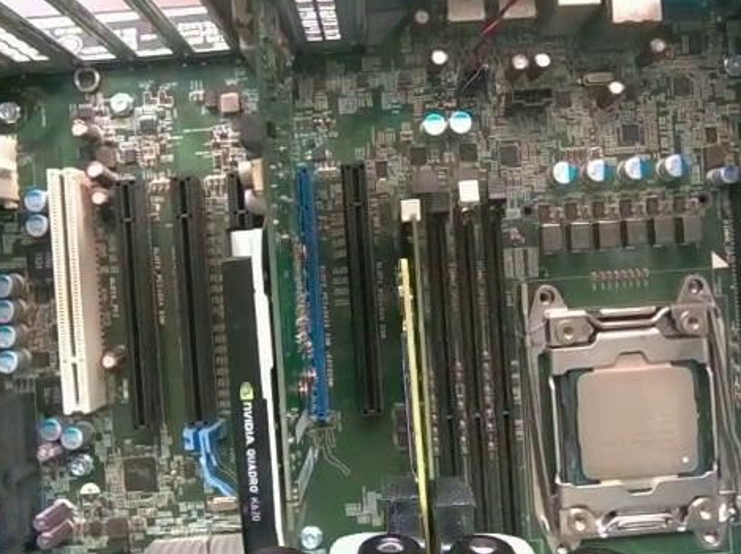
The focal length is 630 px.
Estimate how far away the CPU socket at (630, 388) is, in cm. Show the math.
Actual size ~ 8.3 cm
Endpoints: (626, 309), (639, 534)
Apparent size = sqrt((639 - 626)**2 + (534 - 309)**2) = 225 px
Depth = focal length * actual size / apparent size = 630 * 8.3 / 225 = 23.2 cm
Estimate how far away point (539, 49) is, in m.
0.231
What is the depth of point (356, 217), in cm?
22.4
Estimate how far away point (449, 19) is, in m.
0.216
